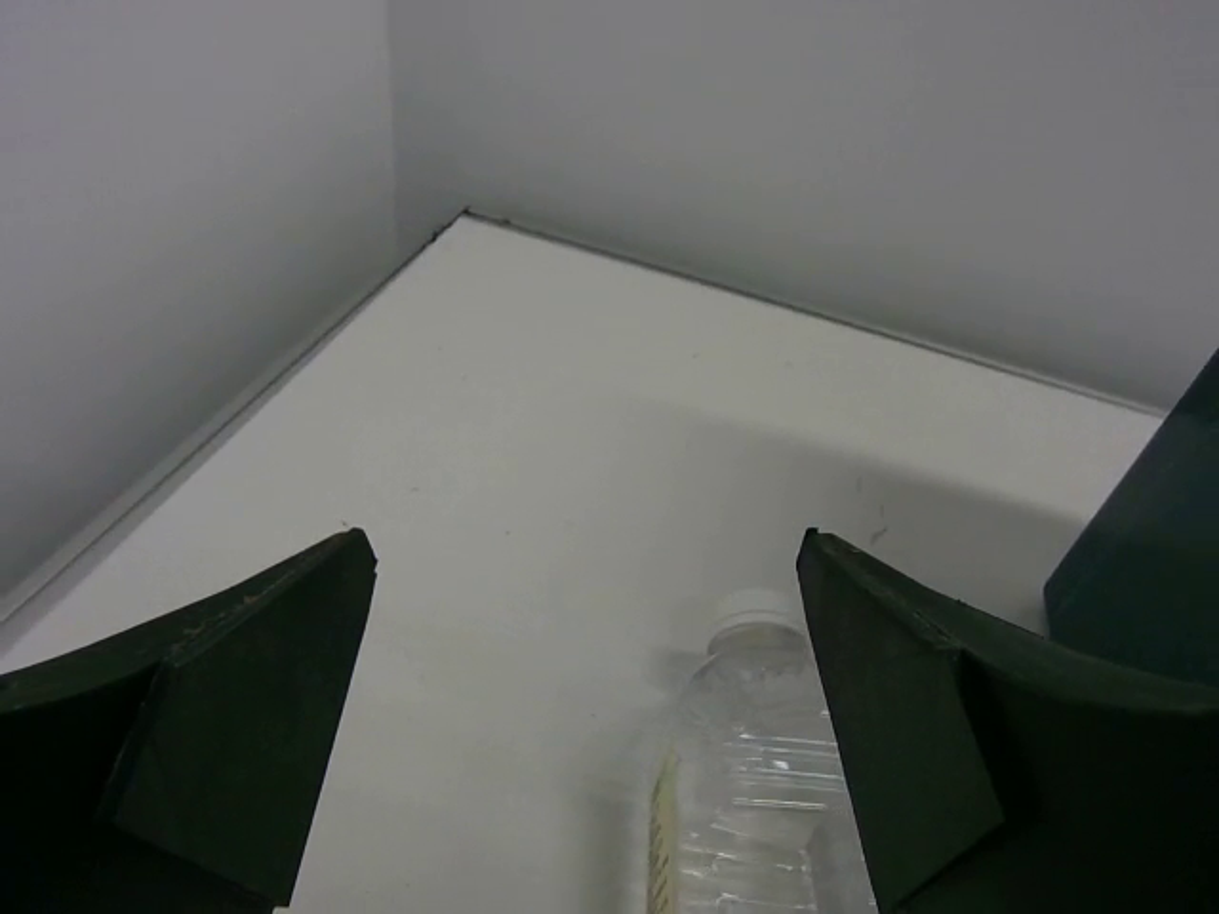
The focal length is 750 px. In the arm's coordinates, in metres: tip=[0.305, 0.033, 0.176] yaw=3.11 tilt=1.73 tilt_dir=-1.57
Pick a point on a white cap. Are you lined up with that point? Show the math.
White cap: pixel (747, 608)
Going straight down, the gripper lands at: (516, 880)
Error right in the image ~ 0.077 m
Error up in the image ~ 0.081 m
Image right, in the arm's axes = (cos(yaw), sin(yaw)) = (cos(3.11), sin(3.11)) = (-1.000, 0.032)
Image up, in the arm's axes = (-sin(yaw), cos(yaw)) = (-0.032, -1.000)
Move = error right * image right + error up * image up = 0.077 * (-1.000, 0.032) + 0.081 * (-0.032, -1.000) = (-0.080, -0.079) m
Target = tip + move = (0.305, 0.033) + (-0.080, -0.079) = (0.225, -0.046) m
Length of the move = sqrt((-0.080)**2 + (-0.079)**2) = 0.112 m
Lined up (within 0.02 m)? 0.112 >= 0.02, so no
